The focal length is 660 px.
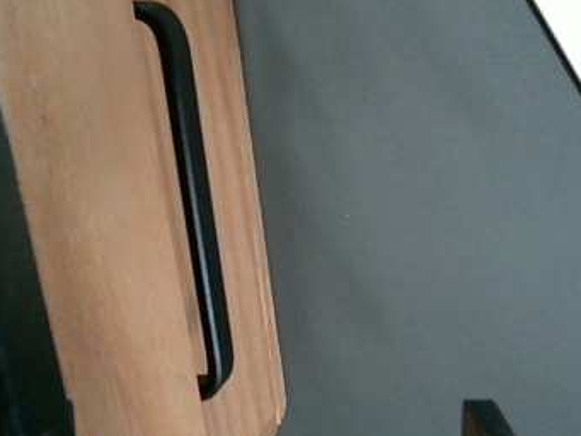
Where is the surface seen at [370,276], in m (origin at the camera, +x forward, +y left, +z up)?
(0.396, -0.048, -0.035)

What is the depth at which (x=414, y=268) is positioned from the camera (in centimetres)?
38.5

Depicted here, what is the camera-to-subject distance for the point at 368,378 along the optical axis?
42.0 cm

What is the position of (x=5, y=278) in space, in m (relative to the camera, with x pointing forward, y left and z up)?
(0.104, 0.044, -0.009)

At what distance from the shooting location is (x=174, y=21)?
251 millimetres

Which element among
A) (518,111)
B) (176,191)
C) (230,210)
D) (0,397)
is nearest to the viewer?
(0,397)

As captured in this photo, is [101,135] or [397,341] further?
[397,341]

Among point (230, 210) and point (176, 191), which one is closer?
point (176, 191)

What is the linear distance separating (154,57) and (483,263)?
214 millimetres

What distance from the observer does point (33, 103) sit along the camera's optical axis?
159mm

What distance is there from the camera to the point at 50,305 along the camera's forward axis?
160 millimetres

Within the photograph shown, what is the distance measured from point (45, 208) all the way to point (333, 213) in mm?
247

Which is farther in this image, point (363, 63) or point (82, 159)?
point (363, 63)

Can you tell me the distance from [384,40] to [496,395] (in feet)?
0.72

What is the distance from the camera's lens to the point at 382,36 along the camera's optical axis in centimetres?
34.8

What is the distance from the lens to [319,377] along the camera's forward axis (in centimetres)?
43.3

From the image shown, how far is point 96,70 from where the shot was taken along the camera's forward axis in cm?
17.8

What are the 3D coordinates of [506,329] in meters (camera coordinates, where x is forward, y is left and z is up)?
(0.377, -0.124, -0.064)

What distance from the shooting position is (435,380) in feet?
1.32

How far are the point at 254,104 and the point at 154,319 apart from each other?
218 millimetres

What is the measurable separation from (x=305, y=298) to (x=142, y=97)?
24.6 cm

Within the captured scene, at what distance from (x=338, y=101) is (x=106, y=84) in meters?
0.20

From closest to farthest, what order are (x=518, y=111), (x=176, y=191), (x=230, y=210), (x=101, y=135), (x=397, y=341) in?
(x=101, y=135), (x=176, y=191), (x=518, y=111), (x=230, y=210), (x=397, y=341)
